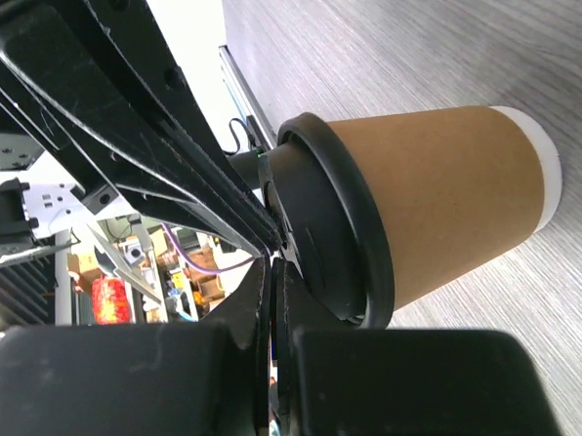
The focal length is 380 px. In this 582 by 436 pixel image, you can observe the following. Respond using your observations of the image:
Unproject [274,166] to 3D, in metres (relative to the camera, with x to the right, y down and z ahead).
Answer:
(-0.006, -0.018, 0.133)

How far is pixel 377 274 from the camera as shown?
0.12 meters

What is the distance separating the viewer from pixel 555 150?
147 mm

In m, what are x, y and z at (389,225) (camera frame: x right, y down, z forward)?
(0.030, 0.002, 0.116)

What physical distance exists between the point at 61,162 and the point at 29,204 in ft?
1.10

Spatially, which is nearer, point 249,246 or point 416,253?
point 416,253

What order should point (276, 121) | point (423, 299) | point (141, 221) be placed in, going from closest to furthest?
point (423, 299), point (276, 121), point (141, 221)

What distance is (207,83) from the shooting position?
0.81m

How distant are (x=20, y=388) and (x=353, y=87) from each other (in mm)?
288

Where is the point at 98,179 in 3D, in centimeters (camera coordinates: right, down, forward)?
(-9.7, -1.9, 18.9)

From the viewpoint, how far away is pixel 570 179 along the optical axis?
0.476 ft

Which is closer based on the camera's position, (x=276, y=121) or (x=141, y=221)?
(x=276, y=121)

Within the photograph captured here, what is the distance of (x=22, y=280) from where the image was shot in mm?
3700

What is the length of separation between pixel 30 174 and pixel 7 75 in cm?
37.3

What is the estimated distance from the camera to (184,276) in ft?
13.10

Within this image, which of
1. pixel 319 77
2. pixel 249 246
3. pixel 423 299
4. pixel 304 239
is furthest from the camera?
pixel 319 77

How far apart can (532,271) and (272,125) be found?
42.5 centimetres

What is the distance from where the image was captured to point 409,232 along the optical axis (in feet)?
0.39

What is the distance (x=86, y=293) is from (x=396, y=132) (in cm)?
459.3

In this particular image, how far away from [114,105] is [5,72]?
0.121 ft

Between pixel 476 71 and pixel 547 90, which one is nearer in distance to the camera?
pixel 547 90

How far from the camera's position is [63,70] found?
13.0 cm

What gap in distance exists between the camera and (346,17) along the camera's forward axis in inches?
10.50
